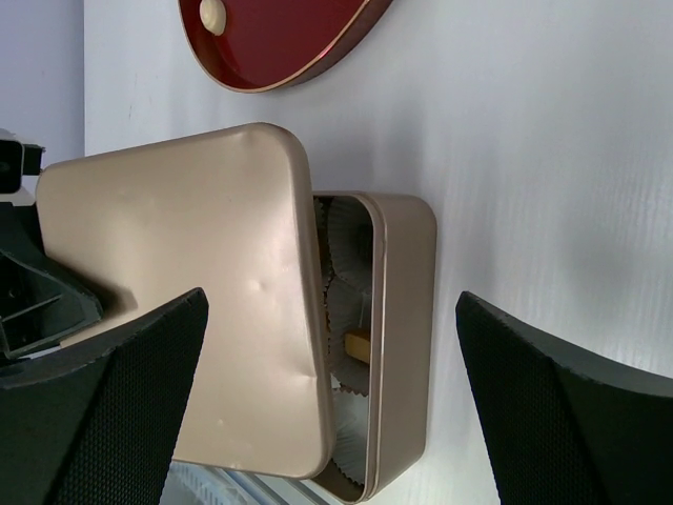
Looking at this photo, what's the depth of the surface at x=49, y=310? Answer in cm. approx. 24.4 centimeters
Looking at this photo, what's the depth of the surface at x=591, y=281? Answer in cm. approx. 19.8 centimeters
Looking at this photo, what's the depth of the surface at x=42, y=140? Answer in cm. approx. 67.6 centimeters
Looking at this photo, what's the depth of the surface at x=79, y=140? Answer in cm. approx. 71.4 centimeters
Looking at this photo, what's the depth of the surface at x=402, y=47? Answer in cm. approx. 26.3 centimeters
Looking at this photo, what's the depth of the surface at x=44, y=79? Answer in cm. approx. 66.5 centimeters
